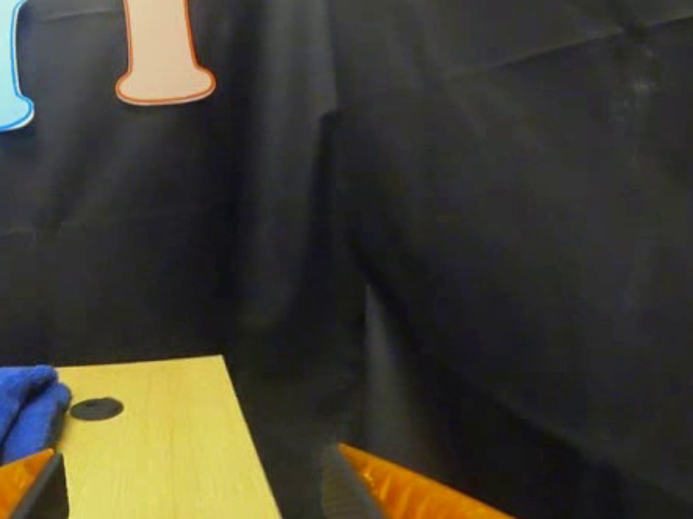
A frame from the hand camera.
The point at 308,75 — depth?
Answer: roughly 0.639 meters
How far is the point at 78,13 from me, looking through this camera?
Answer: roughly 0.545 meters
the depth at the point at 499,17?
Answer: roughly 0.459 meters
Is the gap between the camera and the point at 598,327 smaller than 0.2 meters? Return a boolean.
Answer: false
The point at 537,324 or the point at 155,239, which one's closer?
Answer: the point at 537,324
